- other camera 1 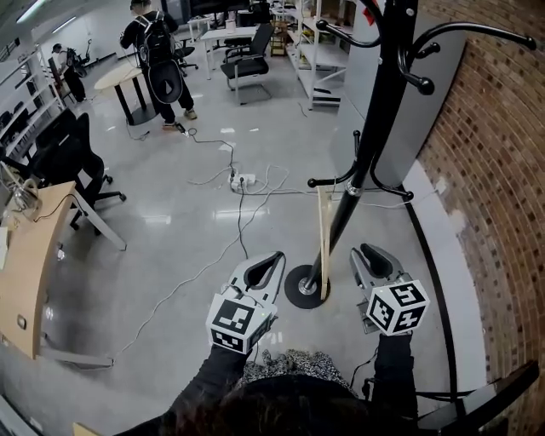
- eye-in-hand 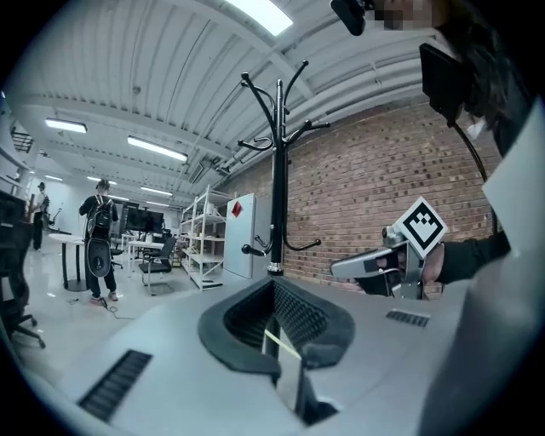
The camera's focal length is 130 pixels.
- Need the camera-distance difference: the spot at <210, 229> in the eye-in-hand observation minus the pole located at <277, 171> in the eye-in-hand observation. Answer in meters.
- 3.03 metres
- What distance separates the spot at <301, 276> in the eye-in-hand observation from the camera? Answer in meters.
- 1.40 metres
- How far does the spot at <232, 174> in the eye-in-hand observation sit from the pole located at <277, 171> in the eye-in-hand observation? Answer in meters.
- 3.06 metres
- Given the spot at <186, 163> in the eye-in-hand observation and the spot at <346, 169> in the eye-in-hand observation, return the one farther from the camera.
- the spot at <186, 163> in the eye-in-hand observation
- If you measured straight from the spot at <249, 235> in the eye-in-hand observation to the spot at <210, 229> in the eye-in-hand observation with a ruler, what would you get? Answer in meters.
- 2.66 metres
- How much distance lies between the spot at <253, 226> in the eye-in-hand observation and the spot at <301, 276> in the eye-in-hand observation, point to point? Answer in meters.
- 0.82 metres
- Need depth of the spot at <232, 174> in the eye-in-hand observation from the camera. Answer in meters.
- 3.10 metres
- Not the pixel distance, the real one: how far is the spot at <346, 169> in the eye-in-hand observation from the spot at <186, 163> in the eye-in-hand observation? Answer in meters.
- 2.90 metres
